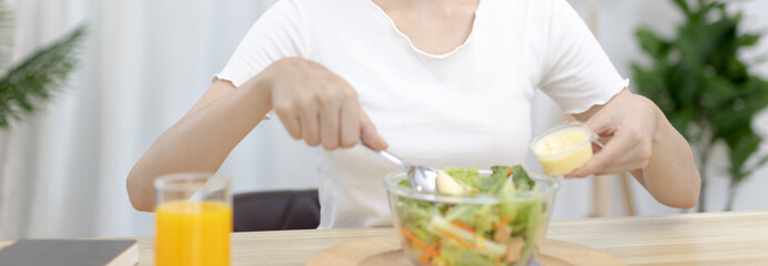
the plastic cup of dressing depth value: 1.0 meters
